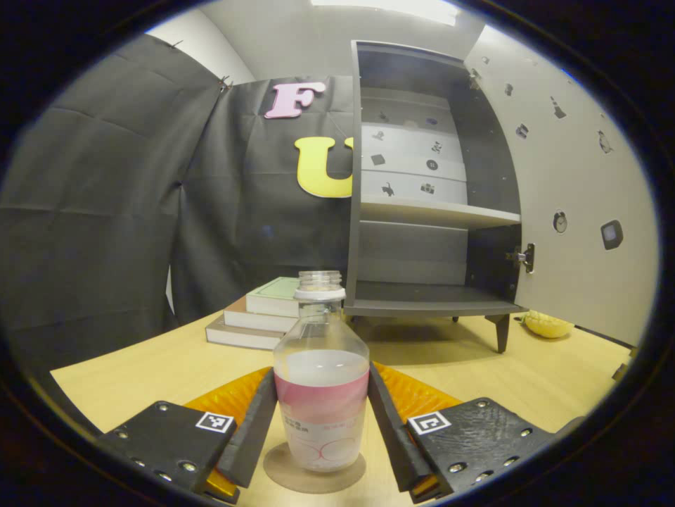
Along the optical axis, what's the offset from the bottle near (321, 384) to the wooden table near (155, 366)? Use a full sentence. The depth offset of the wooden table near (155, 366) relative to the bottle near (321, 384) is 0.160 m.
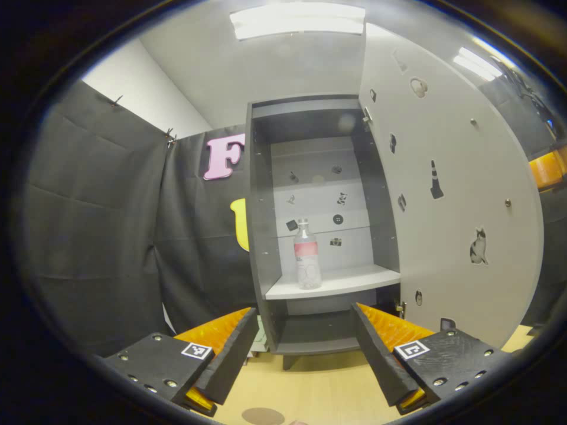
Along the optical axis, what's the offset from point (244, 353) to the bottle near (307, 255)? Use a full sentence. The depth offset of the bottle near (307, 255) relative to point (244, 353) is 0.383 m.
